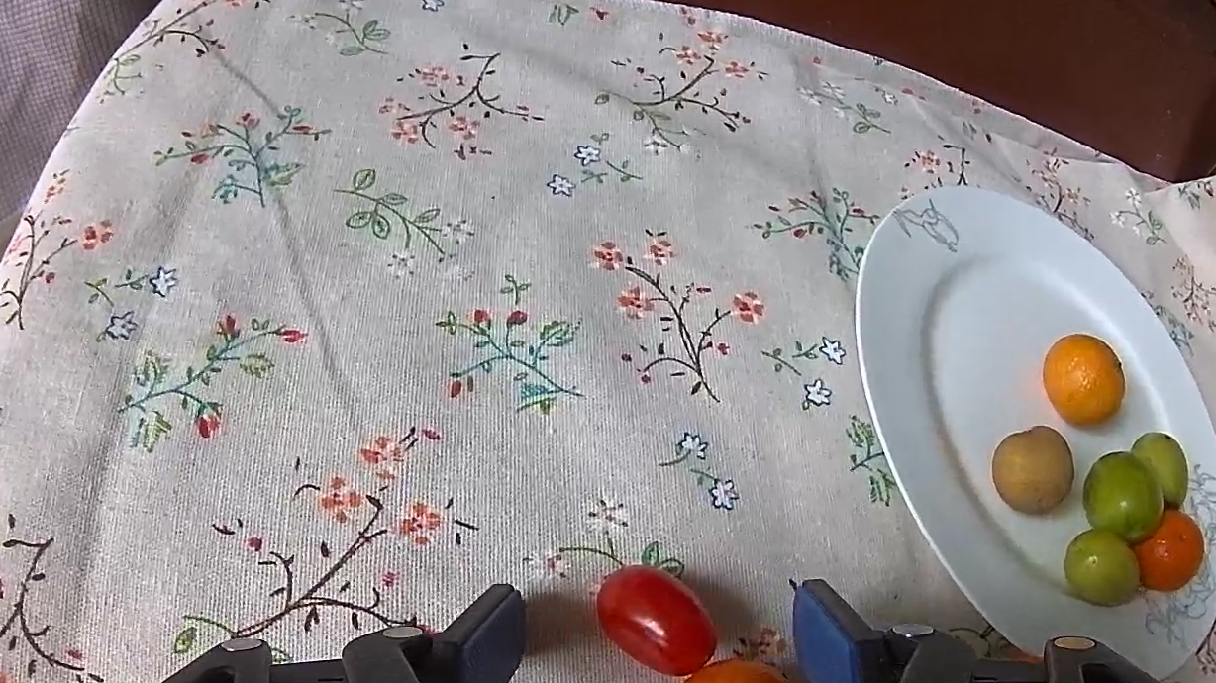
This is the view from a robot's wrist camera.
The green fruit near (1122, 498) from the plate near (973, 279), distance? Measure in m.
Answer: approximately 0.101 m
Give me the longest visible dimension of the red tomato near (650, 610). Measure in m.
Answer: approximately 0.029 m
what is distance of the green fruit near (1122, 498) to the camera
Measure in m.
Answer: approximately 0.212 m
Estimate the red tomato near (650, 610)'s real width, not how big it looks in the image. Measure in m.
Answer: approximately 0.020 m
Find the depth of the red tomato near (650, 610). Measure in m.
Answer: approximately 0.157 m
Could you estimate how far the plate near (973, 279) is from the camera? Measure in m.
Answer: approximately 0.263 m
